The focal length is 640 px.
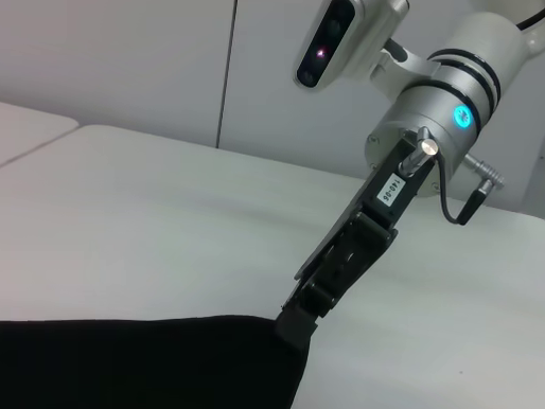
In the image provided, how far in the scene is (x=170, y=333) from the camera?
40.4 centimetres

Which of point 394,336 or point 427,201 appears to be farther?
point 427,201

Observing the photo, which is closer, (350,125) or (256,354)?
(256,354)

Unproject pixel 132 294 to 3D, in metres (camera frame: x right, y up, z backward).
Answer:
(-0.101, -0.065, -0.464)

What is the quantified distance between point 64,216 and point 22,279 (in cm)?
11.4

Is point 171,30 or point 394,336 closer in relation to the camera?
point 394,336

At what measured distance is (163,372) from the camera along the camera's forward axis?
0.372 m

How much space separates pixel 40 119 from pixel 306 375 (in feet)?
1.800

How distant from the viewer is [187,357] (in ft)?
1.267

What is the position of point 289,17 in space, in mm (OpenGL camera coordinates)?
(21, 224, -784)

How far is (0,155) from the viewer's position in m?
0.672

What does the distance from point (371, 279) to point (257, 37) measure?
0.379m

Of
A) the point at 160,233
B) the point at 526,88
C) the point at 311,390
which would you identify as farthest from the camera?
the point at 526,88

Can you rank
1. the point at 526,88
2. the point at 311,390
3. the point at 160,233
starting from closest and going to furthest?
the point at 311,390 < the point at 160,233 < the point at 526,88

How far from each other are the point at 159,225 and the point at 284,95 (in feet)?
1.004

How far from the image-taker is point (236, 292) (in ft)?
1.607

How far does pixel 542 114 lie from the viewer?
773 mm

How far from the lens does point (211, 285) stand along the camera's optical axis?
49.4cm

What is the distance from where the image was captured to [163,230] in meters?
0.571

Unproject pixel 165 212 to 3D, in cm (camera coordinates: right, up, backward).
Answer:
(-10.0, -0.8, -60.9)

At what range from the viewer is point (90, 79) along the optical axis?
84.3 centimetres

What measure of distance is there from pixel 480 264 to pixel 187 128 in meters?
0.417

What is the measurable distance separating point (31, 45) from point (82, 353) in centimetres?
57.7
